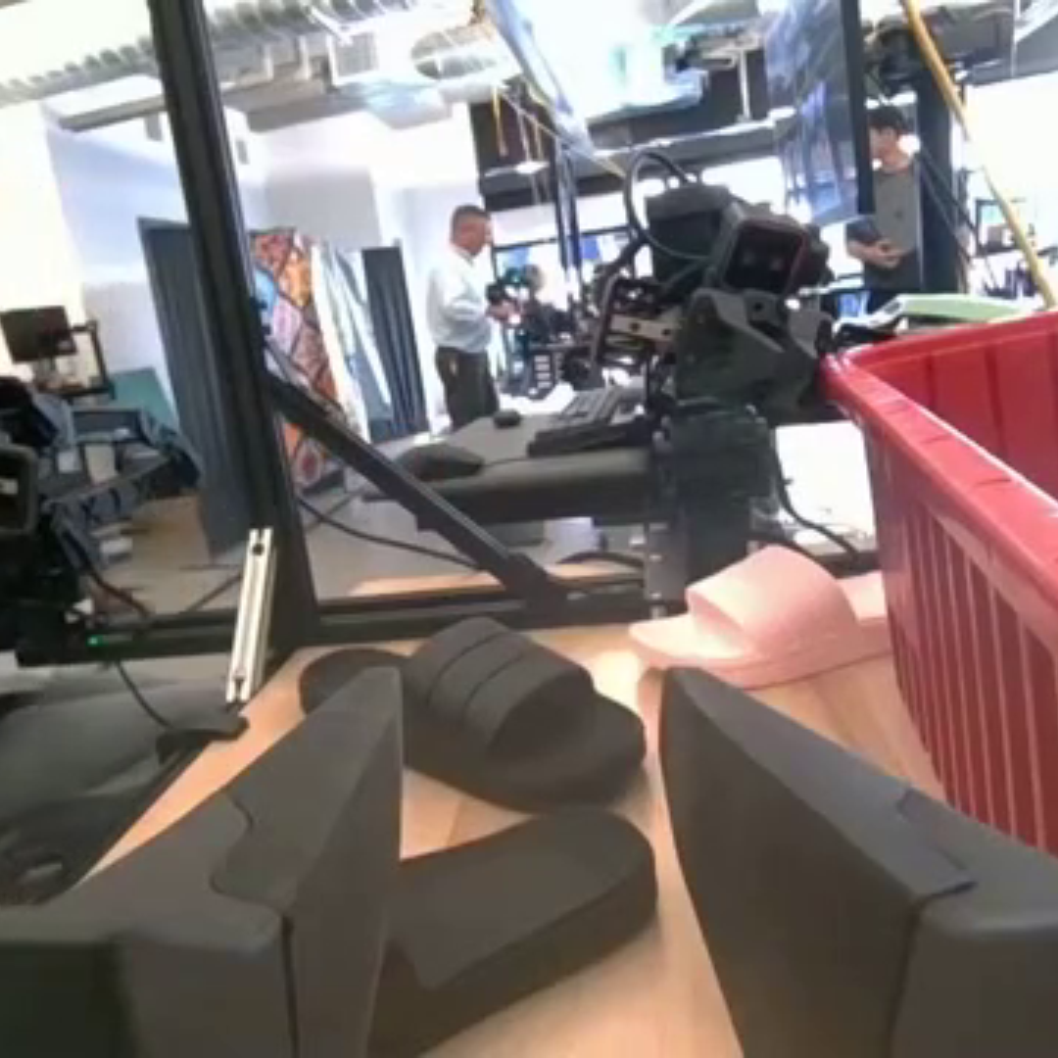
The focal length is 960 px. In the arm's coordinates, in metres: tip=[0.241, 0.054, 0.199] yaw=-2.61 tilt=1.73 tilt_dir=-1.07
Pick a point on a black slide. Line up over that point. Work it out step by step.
Black slide: pixel (515, 733)
Going straight down, the gripper lands: below the picture
Gap right in the picture ≈ -0.007 m
Gap up in the picture ≈ 0.373 m
Picture right, in the arm's axes = (cos(yaw), sin(yaw)) = (cos(-2.61), sin(-2.61)) = (-0.862, -0.507)
Picture up, in the arm's axes = (-sin(yaw), cos(yaw)) = (0.507, -0.862)
Move = gap right × picture right + gap up × picture up = -0.007 × (-0.862, -0.507) + 0.373 × (0.507, -0.862) = (0.195, -0.318) m
New position = tip + move = (0.241, 0.054) + (0.195, -0.318) = (0.436, -0.264) m
Distance to move = √(0.195² + (-0.318)²) = 0.373 m
Already lined up (within 0.02 m)? 0.373 ≥ 0.02, so no
